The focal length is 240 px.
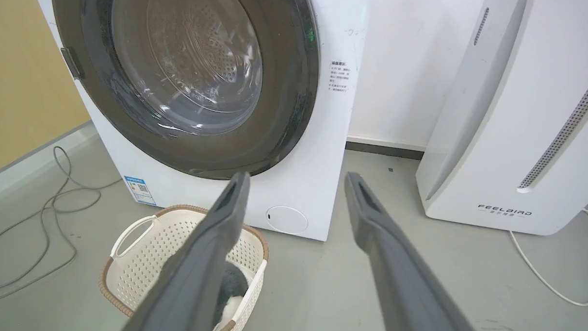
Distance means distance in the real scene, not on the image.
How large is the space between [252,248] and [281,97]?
1.126 feet

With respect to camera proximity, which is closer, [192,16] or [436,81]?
[192,16]

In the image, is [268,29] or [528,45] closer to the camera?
[268,29]

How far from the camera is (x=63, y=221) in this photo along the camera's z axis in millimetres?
714

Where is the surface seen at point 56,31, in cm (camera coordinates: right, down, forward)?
(-46.2, -26.0, 43.3)

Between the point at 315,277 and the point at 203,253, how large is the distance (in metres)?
0.595

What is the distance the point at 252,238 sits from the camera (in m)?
0.527

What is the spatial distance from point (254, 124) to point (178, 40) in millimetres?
220

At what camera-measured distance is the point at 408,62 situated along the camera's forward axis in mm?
787

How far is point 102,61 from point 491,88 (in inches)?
31.36

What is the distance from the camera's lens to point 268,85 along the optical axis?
1.256 ft

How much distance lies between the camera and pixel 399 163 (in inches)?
38.78

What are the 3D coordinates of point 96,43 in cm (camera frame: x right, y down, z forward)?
(-36.5, -22.6, 42.4)

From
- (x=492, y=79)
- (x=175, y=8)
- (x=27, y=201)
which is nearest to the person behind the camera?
(x=175, y=8)

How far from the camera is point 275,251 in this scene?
653 mm

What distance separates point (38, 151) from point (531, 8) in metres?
1.537

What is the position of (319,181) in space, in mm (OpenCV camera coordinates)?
(54, 34, 517)

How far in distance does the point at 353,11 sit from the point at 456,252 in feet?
2.231

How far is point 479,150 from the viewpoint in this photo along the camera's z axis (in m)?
0.555

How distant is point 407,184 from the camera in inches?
34.91

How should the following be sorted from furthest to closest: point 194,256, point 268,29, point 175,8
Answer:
point 175,8 → point 268,29 → point 194,256

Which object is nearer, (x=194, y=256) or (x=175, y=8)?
(x=194, y=256)

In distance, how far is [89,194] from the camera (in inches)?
31.74
